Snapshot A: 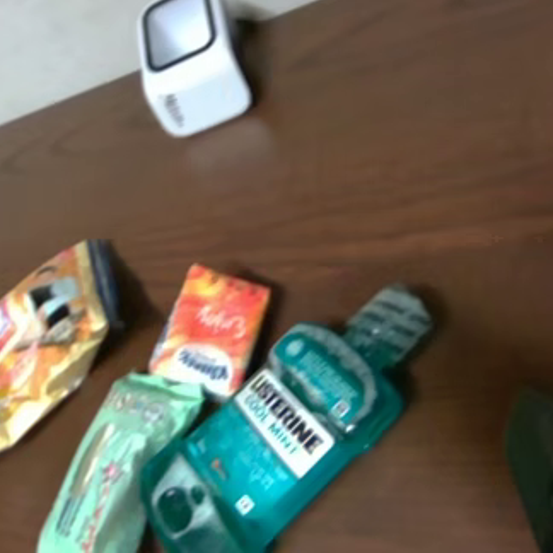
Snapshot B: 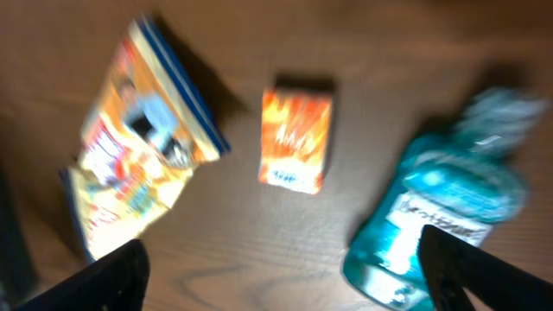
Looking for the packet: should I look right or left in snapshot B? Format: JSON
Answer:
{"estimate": "left"}
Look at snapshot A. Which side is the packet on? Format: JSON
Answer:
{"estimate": "left"}
